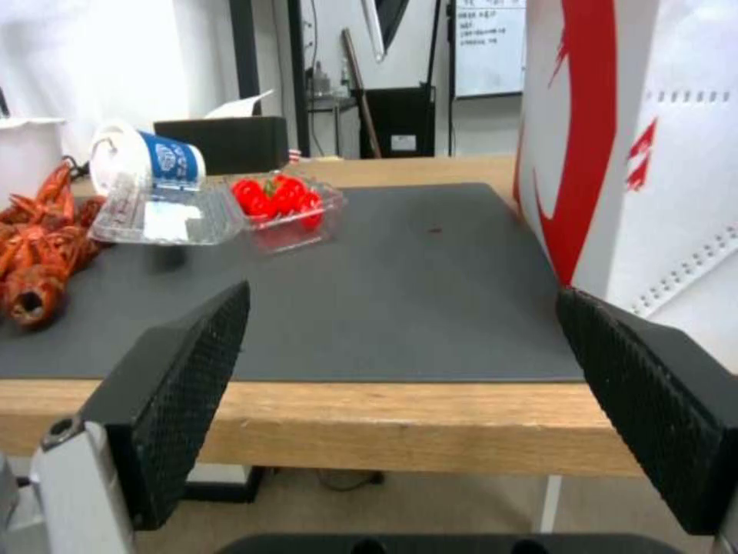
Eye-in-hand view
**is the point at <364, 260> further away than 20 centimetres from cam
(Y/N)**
Y.

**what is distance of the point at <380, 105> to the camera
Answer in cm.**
~271 centimetres.

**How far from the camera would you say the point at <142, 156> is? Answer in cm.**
~44 centimetres.

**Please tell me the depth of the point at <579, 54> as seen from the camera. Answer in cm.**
~21 centimetres.

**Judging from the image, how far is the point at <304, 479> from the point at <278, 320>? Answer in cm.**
~109 centimetres.

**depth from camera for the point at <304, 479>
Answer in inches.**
~48 inches.

